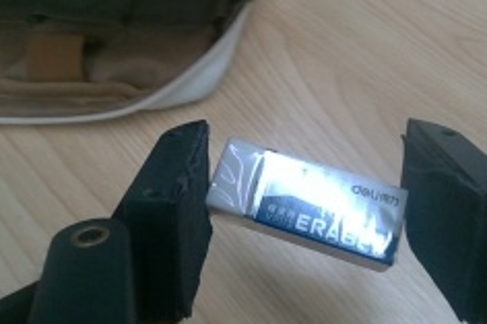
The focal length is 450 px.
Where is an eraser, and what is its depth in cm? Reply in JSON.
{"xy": [308, 203], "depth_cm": 8.8}
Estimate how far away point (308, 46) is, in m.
0.197
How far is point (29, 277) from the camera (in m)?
0.156
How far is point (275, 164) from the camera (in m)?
0.091
